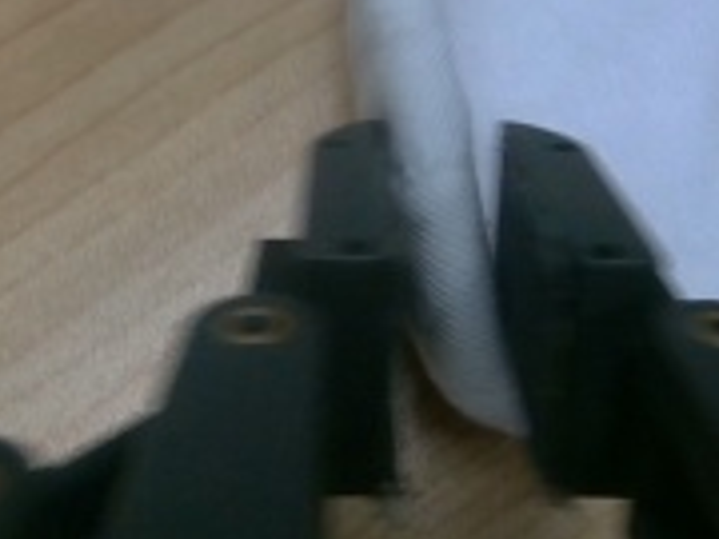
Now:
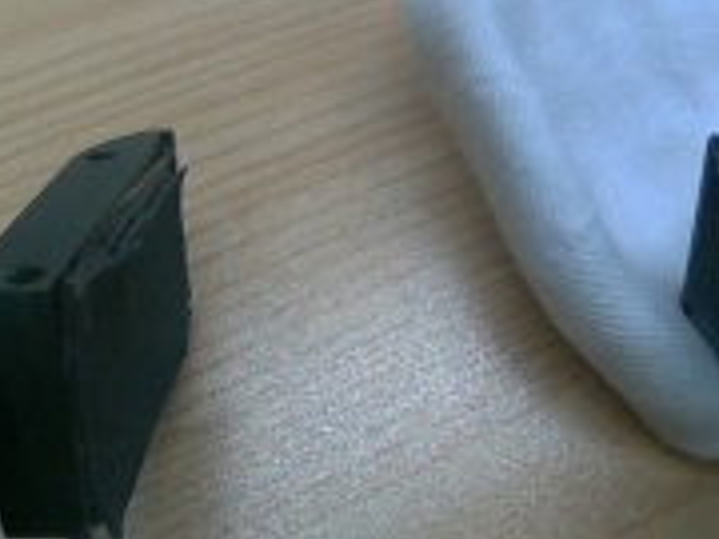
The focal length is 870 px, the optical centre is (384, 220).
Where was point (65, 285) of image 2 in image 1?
on the gripper
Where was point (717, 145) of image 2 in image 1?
on the gripper
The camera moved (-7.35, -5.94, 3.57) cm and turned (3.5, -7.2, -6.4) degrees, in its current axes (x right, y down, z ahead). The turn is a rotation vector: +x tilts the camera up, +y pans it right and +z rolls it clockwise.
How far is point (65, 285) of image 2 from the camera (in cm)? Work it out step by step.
In image 1: it moves with the camera, so can't triangulate
Depth: about 6.6 cm
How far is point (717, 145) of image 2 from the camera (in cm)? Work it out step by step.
In image 1: it moves with the camera, so can't triangulate
Depth: about 9.0 cm
